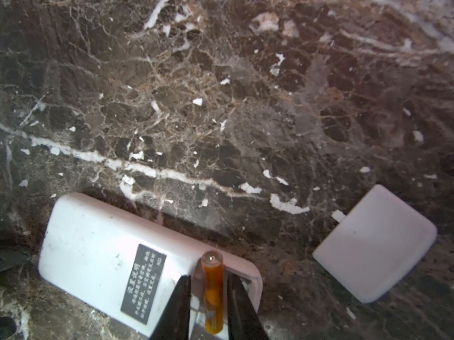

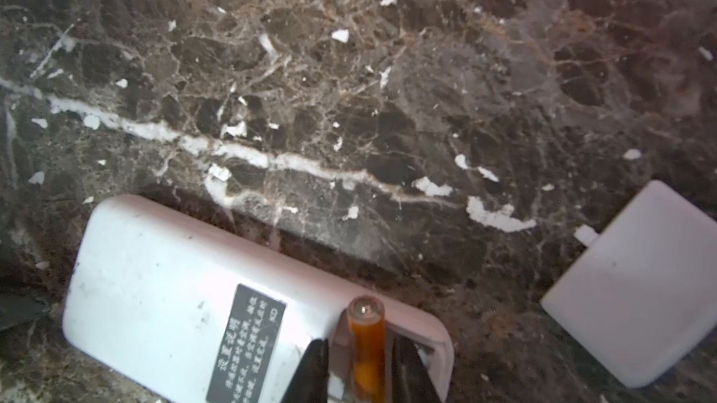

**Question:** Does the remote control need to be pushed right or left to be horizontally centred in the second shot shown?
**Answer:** right

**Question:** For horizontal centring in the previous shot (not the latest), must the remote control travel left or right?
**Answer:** right

